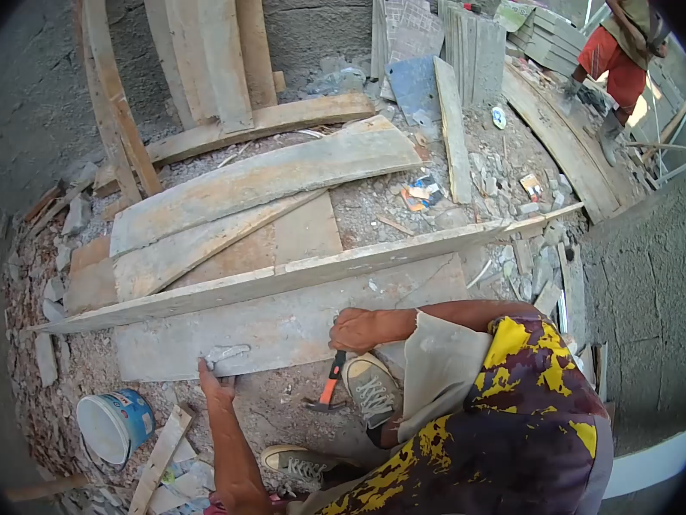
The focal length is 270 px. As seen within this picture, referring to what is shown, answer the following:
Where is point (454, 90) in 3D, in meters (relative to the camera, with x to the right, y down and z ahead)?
(0.395, -0.586, 0.734)

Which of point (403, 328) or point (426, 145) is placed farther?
point (426, 145)

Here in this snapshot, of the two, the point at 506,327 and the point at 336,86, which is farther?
the point at 336,86

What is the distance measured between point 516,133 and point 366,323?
3.447ft

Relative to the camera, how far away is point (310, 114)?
0.746 m

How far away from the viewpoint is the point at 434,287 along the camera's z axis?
605mm

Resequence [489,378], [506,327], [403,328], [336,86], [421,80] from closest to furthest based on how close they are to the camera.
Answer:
[489,378] → [506,327] → [403,328] → [421,80] → [336,86]

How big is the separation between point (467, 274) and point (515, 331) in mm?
436

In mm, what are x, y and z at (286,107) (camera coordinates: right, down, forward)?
(-178, -488, 744)

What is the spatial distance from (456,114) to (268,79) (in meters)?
0.617

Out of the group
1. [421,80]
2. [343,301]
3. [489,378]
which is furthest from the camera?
[421,80]

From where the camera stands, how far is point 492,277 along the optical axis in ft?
2.180

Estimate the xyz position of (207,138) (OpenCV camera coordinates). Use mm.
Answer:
(-440, -391, 716)

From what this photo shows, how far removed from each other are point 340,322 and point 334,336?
29mm

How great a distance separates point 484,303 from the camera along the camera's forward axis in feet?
1.113

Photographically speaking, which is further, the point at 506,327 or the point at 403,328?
the point at 403,328

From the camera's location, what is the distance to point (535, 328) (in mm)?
257

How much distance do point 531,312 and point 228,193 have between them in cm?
68.0

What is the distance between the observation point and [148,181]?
607 mm

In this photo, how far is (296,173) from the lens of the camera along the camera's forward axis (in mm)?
625

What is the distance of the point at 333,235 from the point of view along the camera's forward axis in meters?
0.640

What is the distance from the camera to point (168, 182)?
745 mm

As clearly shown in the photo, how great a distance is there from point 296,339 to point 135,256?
515mm
